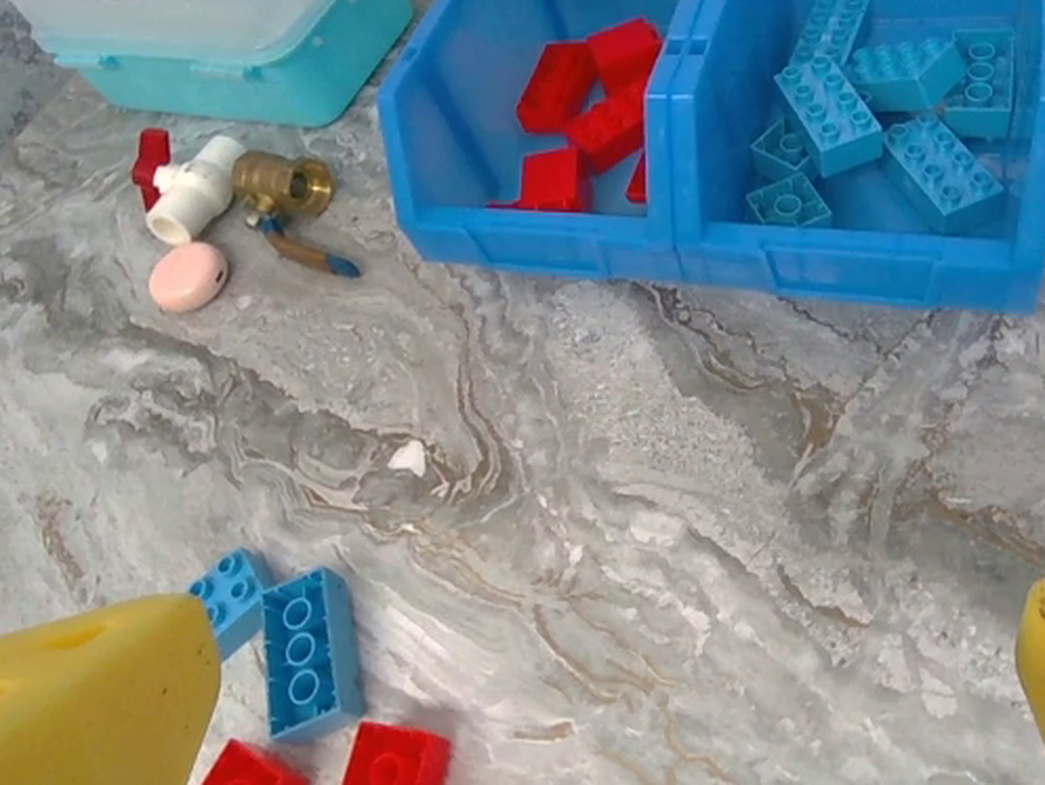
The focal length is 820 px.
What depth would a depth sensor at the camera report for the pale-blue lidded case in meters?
About 0.517 m from the camera.
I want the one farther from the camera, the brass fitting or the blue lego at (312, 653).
The more distant is the brass fitting.
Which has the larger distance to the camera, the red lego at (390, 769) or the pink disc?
The pink disc, by depth.
